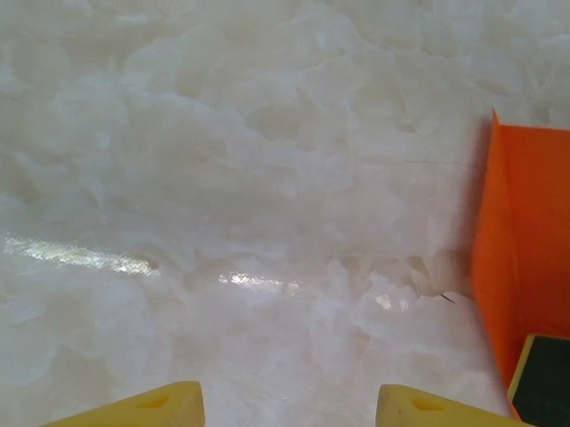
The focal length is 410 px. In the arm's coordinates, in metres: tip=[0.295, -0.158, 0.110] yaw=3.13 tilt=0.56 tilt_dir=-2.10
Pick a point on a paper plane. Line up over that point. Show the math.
Paper plane: at (550, 230)
Spot straight below the gripper: (227, 332)
Error right in the image ≈ 0.177 m
Error up in the image ≈ 0.051 m
Image right, in the arm's axes = (cos(yaw), sin(yaw)) = (cos(3.13), sin(3.13)) = (-1.000, 0.012)
Image up, in the arm's axes = (-sin(yaw), cos(yaw)) = (-0.012, -1.000)
Move = error right * image right + error up * image up = 0.177 * (-1.000, 0.012) + 0.051 * (-0.012, -1.000) = (-0.178, -0.049) m
Goal = tip + move = (0.295, -0.158) + (-0.178, -0.049) = (0.117, -0.207) m
Distance to move = sqrt((-0.178)^2 + (-0.049)^2) = 0.185 m
Lined up already (within 0.02 m)? 0.185 >= 0.02, so no
